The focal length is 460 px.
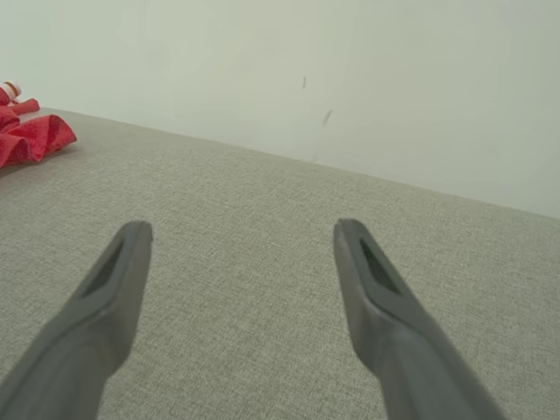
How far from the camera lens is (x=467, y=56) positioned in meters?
0.470

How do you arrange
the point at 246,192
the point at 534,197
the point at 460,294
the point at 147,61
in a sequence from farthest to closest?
the point at 147,61 > the point at 534,197 > the point at 246,192 > the point at 460,294

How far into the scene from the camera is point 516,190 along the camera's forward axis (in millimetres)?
490

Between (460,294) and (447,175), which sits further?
(447,175)

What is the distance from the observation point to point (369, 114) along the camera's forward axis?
0.530m

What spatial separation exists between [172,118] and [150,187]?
0.290 metres

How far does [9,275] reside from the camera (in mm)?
258

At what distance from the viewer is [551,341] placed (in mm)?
212

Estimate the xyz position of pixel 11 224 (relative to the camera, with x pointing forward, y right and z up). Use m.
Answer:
(0.314, -0.187, -0.010)

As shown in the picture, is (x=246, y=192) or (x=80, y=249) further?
(x=246, y=192)

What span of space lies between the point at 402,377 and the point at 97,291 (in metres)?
0.059

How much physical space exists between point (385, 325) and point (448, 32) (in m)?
0.456

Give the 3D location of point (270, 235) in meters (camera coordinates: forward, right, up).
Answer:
(0.302, -0.006, -0.016)

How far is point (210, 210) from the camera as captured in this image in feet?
1.102

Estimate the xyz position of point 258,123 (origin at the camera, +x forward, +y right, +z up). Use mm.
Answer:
(591, -27, 110)

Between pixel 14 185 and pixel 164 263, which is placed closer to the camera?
pixel 164 263

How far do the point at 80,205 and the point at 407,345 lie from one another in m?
0.317

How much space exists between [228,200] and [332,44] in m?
0.263

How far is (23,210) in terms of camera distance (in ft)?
1.096

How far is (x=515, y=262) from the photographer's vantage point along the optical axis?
27.6cm

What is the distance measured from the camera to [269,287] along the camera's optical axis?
0.248 metres

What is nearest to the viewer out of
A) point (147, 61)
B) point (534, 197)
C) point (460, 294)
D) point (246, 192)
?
point (460, 294)

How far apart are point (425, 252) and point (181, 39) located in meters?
0.450
